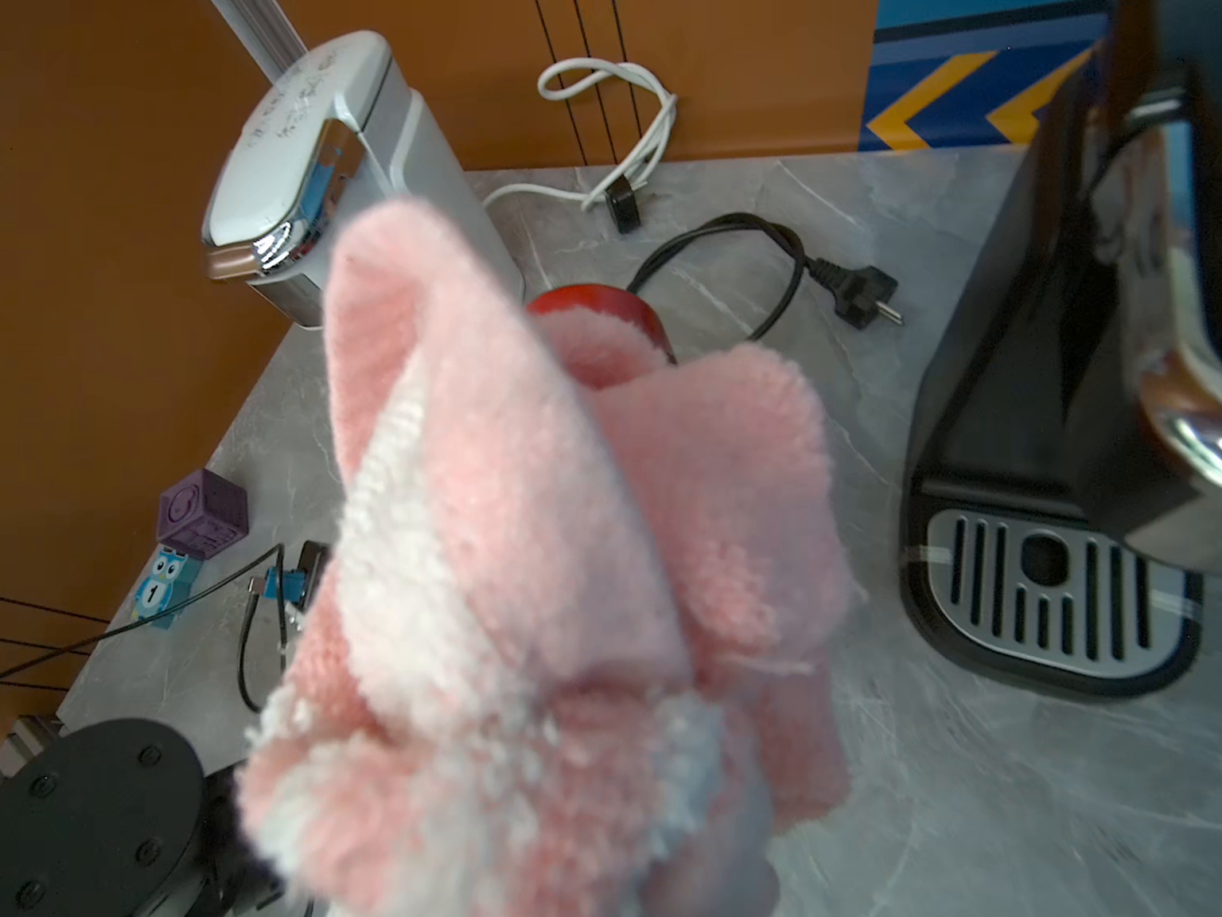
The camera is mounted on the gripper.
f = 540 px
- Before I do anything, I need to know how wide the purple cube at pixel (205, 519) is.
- I'd estimate 8.7 cm.
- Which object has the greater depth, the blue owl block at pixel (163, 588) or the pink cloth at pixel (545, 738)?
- The blue owl block is more distant.
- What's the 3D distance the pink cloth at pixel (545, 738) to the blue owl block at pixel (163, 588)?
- About 61.4 cm apart.
